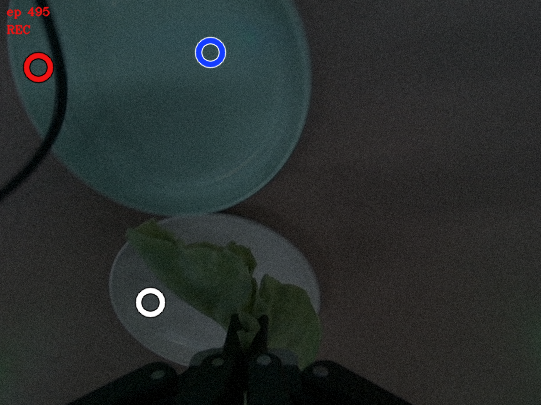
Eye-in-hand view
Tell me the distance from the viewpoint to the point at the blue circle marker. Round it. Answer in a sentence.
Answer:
I'd say 24 cm.
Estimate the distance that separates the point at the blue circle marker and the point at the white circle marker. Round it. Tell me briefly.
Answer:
approx 24 cm
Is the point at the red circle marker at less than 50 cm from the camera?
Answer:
yes
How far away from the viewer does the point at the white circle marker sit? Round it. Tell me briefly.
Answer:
About 34 cm from the camera.
